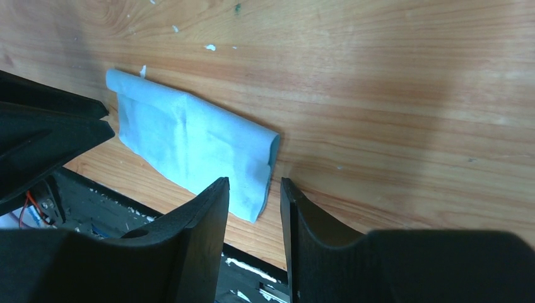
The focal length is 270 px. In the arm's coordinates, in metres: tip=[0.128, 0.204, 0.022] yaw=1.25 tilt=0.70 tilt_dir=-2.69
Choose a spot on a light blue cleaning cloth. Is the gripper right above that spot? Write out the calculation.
Light blue cleaning cloth: pixel (201, 144)
Going straight down, the gripper lands at: (262, 179)
Offset right in the image ≈ -0.044 m
Offset up in the image ≈ 0.013 m
Image right, in the arm's axes = (cos(yaw), sin(yaw)) = (cos(1.25), sin(1.25)) = (0.315, 0.949)
Image up, in the arm's axes = (-sin(yaw), cos(yaw)) = (-0.949, 0.315)
Move = offset right · image right + offset up · image up = -0.044 · (0.315, 0.949) + 0.013 · (-0.949, 0.315) = (-0.026, -0.038) m
Target = tip + move = (0.128, 0.204) + (-0.026, -0.038) = (0.102, 0.166) m
Length of the move = √((-0.026)² + (-0.038)²) = 0.046 m
Lined up (within 0.02 m)? 0.046 ≥ 0.02, so no
